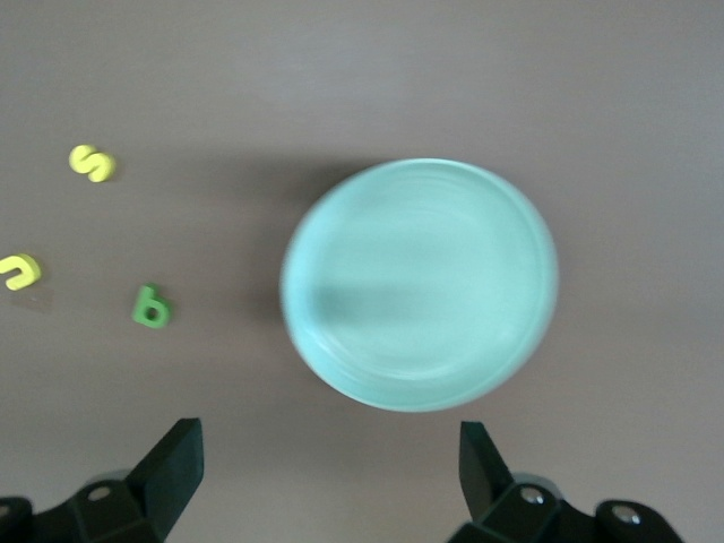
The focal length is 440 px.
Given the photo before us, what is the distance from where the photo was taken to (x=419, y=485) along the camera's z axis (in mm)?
399

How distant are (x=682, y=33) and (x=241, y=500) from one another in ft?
1.663

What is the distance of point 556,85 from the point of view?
30.1 centimetres

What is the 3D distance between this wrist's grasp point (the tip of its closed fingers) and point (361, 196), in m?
0.187

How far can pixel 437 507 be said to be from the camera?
1.336ft

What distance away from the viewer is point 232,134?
0.303m

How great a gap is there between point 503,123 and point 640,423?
0.963 ft

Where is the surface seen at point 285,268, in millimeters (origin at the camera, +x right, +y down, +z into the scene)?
(-61, -4, 335)

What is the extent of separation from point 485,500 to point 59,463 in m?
0.412

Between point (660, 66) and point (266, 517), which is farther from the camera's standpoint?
point (266, 517)

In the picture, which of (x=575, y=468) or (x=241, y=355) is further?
(x=575, y=468)

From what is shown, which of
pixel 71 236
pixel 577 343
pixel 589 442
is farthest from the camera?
pixel 589 442

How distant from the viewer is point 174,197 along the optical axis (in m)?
0.315

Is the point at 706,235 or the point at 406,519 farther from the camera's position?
the point at 406,519

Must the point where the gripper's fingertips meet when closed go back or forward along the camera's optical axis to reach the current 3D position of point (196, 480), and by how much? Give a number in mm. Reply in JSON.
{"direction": "back", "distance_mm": 20}

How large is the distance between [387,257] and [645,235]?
0.660 ft

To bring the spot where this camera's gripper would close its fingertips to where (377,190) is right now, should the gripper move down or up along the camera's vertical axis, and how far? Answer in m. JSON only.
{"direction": "up", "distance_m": 0.119}

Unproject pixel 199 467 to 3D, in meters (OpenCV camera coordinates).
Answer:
(-0.056, 0.065, 0.146)

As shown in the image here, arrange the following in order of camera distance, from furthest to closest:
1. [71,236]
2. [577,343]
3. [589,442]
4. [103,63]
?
[589,442] > [577,343] > [71,236] > [103,63]

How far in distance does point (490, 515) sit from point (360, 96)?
26.8cm

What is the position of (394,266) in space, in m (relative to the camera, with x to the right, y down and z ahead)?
(0.022, -0.005, 0.334)

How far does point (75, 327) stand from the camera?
34.3cm

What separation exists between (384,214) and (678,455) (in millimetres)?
356

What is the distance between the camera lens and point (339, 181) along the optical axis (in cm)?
31.6

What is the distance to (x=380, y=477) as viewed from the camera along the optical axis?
0.396m

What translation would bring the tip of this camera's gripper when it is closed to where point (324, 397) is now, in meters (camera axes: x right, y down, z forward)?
(-0.024, 0.046, 0.207)

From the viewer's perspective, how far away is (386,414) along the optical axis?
37.7 cm
